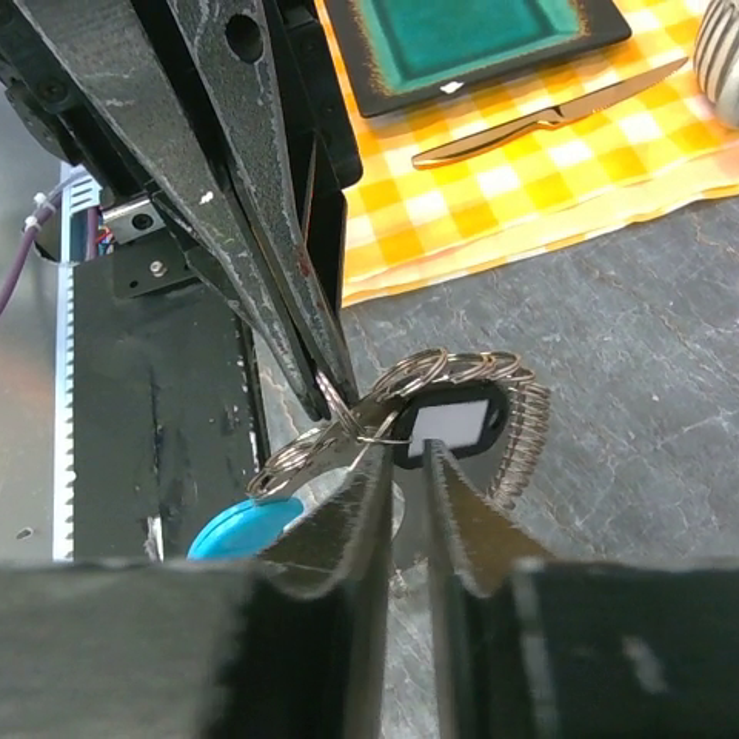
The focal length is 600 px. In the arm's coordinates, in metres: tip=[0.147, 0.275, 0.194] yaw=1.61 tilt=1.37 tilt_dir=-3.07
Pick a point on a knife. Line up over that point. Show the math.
Knife: pixel (547, 119)
Going straight down, the gripper lands at: (462, 580)
Error right in the picture ≈ 0.076 m
Error up in the picture ≈ 0.310 m
Picture right, in the arm's axes = (cos(yaw), sin(yaw)) = (cos(1.61), sin(1.61)) = (-0.039, 0.999)
Picture up, in the arm's axes = (-sin(yaw), cos(yaw)) = (-0.999, -0.039)
Move = error right · picture right + error up · picture up = 0.076 · (-0.039, 0.999) + 0.310 · (-0.999, -0.039) = (-0.313, 0.064) m
New position = tip + move = (0.147, 0.275) + (-0.313, 0.064) = (-0.166, 0.339) m
Distance to move = √((-0.313)² + 0.064²) = 0.319 m
Lined up before the move (within 0.02 m)? 0.319 ≥ 0.02, so no
